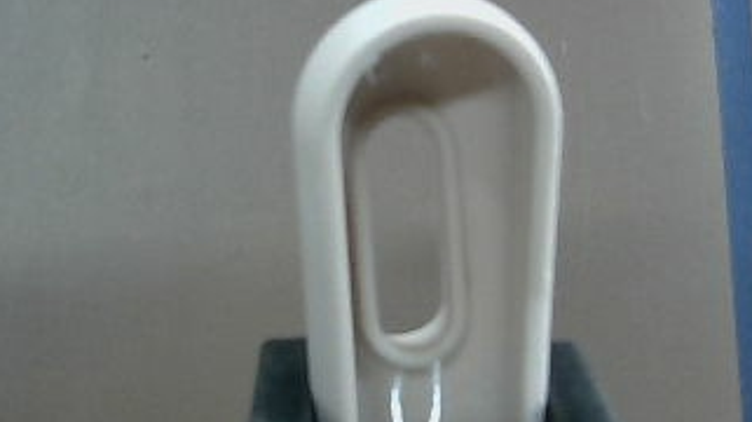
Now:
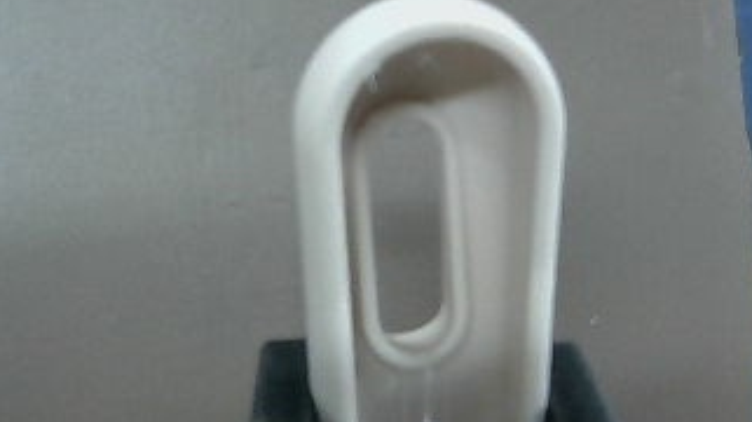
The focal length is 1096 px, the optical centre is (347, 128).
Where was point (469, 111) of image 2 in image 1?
moved
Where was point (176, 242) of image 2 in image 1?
out of view
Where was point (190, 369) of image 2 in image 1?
out of view
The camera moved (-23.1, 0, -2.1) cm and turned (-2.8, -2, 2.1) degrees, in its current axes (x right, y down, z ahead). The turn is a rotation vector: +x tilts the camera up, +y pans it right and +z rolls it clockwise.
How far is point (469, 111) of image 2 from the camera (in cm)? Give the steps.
Match in image 1: it moved, so can't triangulate
Depth ~ 13.6 cm
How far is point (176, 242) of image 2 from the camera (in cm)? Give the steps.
Match in image 1: out of view, so can't triangulate
Depth ~ 23.7 cm
